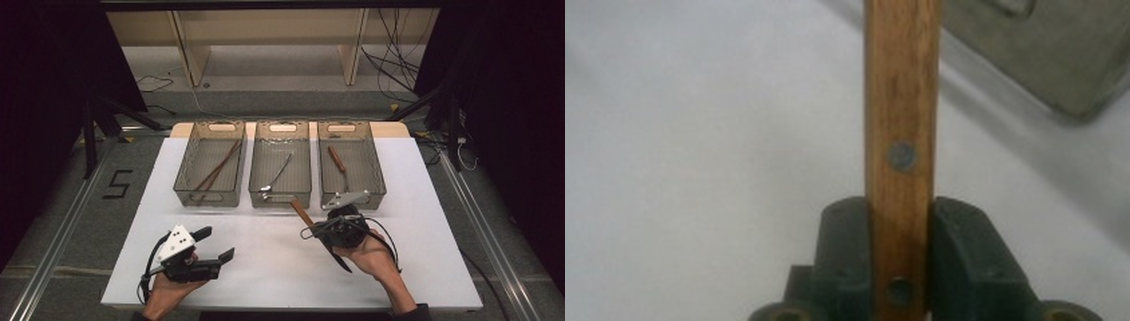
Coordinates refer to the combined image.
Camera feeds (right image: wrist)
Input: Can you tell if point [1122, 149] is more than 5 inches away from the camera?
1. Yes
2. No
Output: 1
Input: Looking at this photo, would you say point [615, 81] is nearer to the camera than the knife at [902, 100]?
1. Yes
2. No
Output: 2
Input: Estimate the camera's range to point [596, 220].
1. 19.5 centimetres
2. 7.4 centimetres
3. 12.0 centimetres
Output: 1
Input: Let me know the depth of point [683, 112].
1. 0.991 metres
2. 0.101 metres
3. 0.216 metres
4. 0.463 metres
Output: 3
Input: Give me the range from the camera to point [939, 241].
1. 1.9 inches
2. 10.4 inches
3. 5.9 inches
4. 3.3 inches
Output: 4
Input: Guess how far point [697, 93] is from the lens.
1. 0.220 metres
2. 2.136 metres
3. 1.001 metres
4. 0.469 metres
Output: 1
